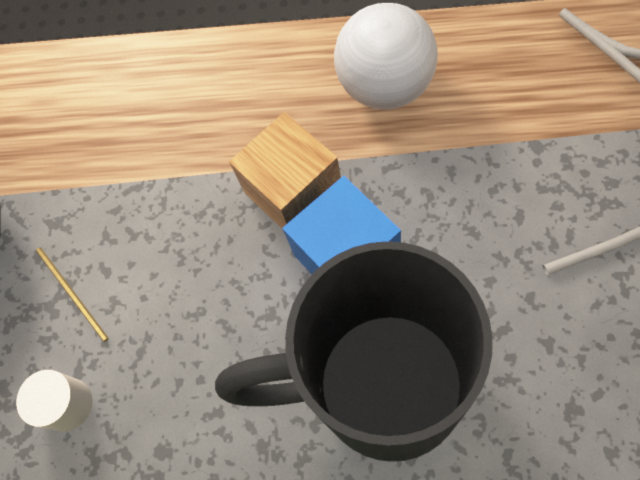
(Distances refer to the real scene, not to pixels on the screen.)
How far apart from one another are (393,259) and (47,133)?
10.18 inches

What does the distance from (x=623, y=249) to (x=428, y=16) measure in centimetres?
18.0

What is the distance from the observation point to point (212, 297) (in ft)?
1.197

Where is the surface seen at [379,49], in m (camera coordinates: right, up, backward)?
(0.030, 0.097, -0.347)

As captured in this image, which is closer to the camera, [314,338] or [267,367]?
[267,367]

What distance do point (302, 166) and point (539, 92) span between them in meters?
0.150

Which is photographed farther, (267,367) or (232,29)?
(232,29)

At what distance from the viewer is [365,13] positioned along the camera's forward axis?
1.170 ft

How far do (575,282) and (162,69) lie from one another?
272 mm

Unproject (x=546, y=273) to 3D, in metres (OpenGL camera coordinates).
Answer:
(0.116, -0.017, -0.349)

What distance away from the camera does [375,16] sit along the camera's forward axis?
0.352m

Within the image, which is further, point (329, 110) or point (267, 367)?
point (329, 110)

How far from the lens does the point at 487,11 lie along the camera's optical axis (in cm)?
41.2

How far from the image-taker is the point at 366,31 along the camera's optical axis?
0.350 m

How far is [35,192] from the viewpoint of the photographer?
40.0 cm

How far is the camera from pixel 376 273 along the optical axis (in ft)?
0.912

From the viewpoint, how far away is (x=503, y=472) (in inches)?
12.54
